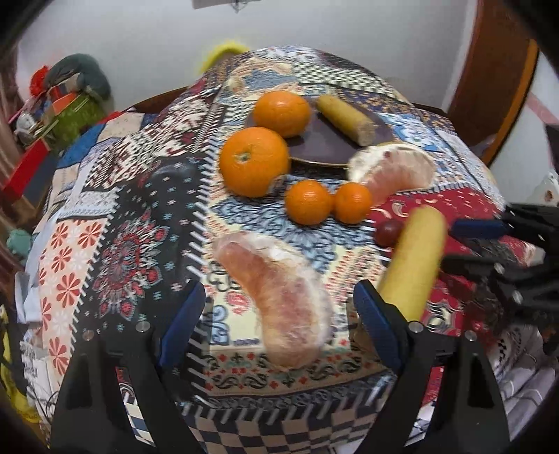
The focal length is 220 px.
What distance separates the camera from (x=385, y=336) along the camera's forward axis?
7.3 cm

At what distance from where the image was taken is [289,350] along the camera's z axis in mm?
104

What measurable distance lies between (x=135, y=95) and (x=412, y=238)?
172.2 cm

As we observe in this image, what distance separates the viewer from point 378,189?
0.179 meters

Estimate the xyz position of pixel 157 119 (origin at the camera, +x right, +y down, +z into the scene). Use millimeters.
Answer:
(-197, -169, 273)

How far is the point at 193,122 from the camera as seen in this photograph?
0.264 meters

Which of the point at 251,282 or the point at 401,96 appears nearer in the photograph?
the point at 251,282

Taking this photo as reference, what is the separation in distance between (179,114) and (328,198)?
0.269 metres

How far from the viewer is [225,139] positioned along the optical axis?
241mm

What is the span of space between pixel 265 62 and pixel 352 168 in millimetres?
474

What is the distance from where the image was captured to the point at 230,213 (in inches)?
6.98

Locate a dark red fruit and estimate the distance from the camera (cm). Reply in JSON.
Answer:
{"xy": [387, 230], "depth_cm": 14.7}

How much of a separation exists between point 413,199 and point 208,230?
19.3 cm

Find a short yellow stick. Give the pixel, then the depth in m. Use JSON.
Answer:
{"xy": [345, 118], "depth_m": 0.228}

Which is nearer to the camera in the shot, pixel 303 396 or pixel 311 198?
pixel 303 396

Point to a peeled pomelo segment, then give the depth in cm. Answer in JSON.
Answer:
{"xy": [390, 170], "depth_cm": 17.7}

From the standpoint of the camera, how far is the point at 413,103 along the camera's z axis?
156.0 cm

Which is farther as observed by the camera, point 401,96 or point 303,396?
point 401,96

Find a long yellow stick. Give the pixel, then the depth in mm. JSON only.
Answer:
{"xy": [413, 261], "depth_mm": 114}

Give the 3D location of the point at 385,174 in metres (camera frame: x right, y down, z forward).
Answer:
(0.097, -0.046, 0.177)

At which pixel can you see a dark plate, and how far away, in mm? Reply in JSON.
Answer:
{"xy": [320, 143], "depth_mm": 243}

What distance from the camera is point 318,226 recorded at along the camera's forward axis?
0.169 m
